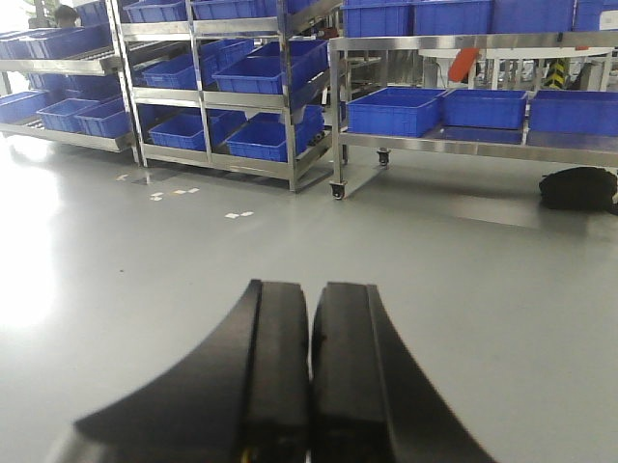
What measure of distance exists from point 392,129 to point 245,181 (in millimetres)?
1001

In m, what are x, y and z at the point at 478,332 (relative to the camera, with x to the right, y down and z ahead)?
(0.582, 0.392, 1.530)

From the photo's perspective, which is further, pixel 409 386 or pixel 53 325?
pixel 53 325

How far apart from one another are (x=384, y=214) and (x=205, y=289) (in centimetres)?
104.0

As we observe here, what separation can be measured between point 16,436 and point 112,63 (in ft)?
8.276

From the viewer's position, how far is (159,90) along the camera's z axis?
2.984m

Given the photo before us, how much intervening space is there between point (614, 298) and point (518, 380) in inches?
24.68

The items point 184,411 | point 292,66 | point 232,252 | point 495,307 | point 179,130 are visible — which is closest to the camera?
point 184,411

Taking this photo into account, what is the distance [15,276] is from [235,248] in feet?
2.986

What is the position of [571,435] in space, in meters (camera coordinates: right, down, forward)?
(0.661, 0.545, 1.149)

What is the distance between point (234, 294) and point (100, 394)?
58.5 centimetres

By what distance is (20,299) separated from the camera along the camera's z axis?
72.01 inches

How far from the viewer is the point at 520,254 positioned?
1.989 metres

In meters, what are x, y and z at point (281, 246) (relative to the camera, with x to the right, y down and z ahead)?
(-0.072, 0.163, 2.136)

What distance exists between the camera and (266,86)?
2585mm

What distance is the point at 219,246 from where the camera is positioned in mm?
2162

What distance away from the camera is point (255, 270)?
1951mm

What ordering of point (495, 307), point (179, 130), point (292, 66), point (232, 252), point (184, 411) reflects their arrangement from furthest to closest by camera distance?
1. point (179, 130)
2. point (292, 66)
3. point (232, 252)
4. point (495, 307)
5. point (184, 411)

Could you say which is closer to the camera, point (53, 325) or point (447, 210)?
point (53, 325)

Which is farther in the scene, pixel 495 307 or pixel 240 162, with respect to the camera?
pixel 240 162

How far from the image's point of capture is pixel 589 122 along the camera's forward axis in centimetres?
232.5

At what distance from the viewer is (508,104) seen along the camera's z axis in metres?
2.461

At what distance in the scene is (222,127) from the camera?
10.135ft
